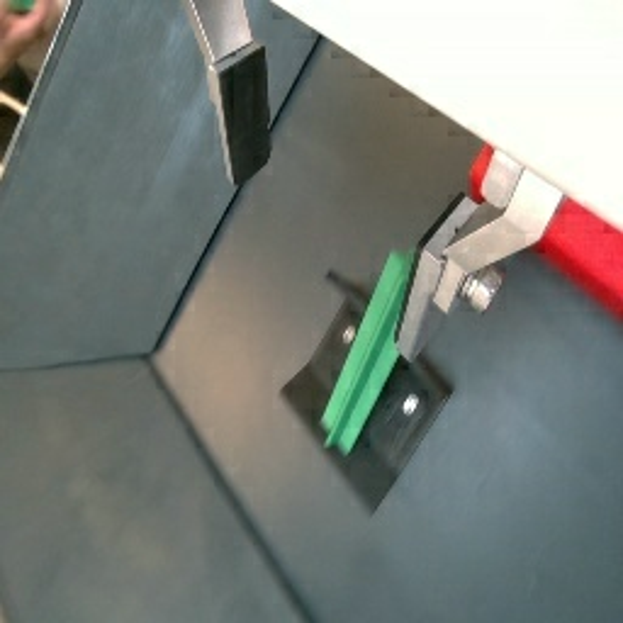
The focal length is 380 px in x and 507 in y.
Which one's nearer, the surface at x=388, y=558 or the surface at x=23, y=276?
The surface at x=388, y=558
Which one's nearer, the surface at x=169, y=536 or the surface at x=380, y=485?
The surface at x=380, y=485
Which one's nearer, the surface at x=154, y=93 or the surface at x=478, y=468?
The surface at x=478, y=468
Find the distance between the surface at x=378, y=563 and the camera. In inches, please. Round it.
~14 inches
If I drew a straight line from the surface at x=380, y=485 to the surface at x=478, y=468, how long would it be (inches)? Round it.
~3 inches
